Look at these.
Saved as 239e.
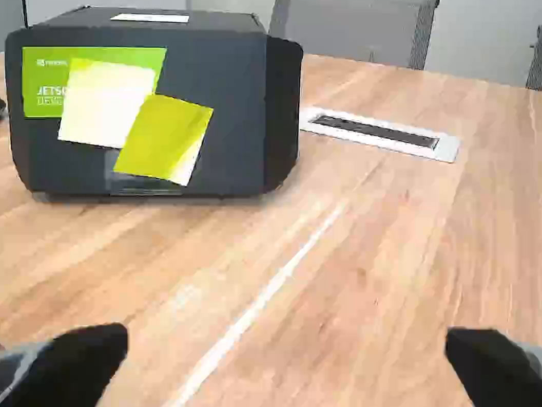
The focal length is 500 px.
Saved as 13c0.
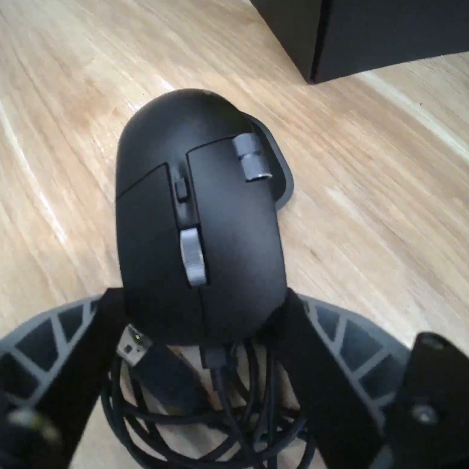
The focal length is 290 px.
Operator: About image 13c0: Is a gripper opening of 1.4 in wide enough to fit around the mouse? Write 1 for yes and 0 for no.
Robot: 0
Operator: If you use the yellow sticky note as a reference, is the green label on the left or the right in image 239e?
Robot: left
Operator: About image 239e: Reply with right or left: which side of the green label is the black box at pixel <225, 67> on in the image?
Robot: right
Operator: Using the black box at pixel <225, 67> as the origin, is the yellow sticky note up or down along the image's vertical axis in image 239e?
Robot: down
